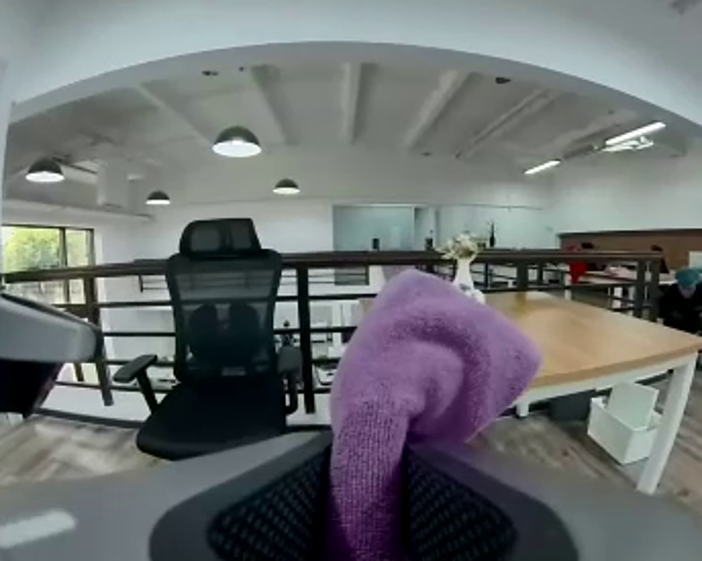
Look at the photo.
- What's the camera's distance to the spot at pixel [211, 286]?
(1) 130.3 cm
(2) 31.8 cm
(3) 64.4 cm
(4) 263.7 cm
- 1
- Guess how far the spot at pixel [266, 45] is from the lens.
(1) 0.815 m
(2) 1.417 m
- 2
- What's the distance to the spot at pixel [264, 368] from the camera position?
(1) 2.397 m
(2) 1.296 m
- 2
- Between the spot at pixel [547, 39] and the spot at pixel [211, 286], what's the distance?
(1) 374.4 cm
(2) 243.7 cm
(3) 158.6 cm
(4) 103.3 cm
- 2
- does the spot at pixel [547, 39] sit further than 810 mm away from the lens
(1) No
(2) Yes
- 2
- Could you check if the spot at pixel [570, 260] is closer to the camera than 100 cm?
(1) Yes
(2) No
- 2
